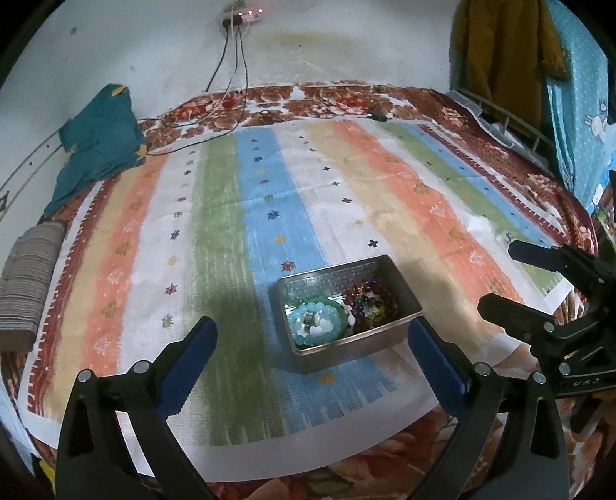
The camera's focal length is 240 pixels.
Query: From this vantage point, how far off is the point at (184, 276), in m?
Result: 0.327 metres.
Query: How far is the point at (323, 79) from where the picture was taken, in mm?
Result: 894 millimetres.
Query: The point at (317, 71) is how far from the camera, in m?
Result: 0.858 metres.
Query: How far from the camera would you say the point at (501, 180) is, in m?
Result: 0.583 metres.
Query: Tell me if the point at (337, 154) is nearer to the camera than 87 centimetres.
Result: Yep.
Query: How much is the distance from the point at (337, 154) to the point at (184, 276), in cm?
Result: 46.8 centimetres.
